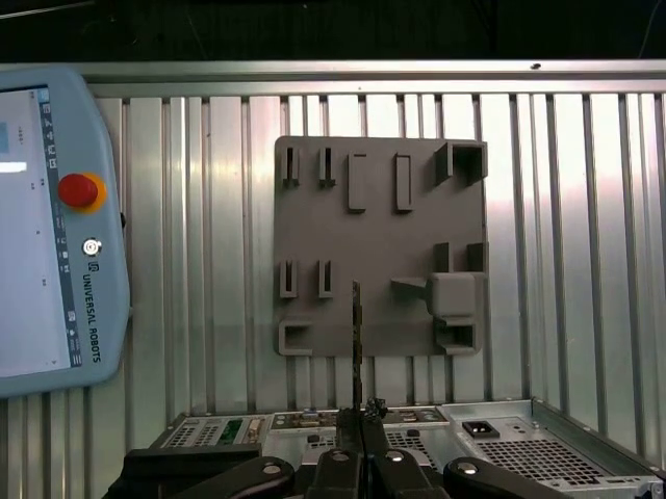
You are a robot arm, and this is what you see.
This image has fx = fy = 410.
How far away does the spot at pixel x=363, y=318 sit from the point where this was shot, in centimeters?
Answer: About 40.6 cm
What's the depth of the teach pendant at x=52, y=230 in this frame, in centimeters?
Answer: About 37.0 cm
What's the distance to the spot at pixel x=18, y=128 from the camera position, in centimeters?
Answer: About 37.1 cm
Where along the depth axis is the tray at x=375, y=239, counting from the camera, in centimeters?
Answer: About 40.8 cm
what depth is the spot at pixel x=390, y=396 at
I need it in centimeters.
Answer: About 40.9 cm
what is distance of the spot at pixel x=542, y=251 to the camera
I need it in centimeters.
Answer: About 42.1 cm
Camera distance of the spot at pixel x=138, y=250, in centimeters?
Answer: About 40.3 cm
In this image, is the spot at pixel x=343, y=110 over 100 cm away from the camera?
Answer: No
